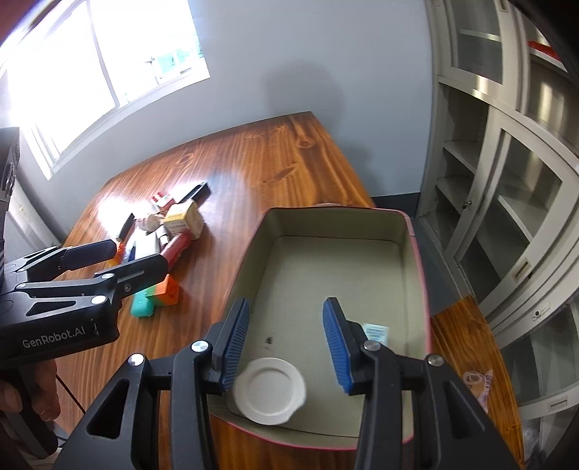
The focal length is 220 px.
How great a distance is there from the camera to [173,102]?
676 mm

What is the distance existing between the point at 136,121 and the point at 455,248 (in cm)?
159.6

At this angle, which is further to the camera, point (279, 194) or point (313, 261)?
point (279, 194)

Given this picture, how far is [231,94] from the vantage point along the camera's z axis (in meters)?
0.691

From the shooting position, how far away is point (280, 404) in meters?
0.161

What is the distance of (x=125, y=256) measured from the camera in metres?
0.339

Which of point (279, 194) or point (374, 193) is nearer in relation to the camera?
point (279, 194)

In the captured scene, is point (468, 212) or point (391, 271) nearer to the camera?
point (391, 271)

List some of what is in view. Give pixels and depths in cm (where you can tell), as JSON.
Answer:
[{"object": "pale blue packet", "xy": [376, 331], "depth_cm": 18.7}, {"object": "white round lid", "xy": [269, 391], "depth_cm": 17.2}, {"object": "window", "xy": [91, 72]}]

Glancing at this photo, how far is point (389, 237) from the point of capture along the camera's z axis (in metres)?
0.272

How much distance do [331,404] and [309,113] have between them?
81.3cm

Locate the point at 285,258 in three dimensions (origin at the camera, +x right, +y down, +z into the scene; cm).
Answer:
(0.0, 1.5, 29.2)

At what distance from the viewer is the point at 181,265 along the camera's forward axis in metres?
0.325

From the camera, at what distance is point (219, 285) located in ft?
0.944

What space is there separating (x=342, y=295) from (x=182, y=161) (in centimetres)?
63.5

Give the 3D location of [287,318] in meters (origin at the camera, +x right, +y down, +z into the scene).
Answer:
(0.002, 0.079, 0.239)

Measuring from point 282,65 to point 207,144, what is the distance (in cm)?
41.2

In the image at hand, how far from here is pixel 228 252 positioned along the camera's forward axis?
12.71 inches
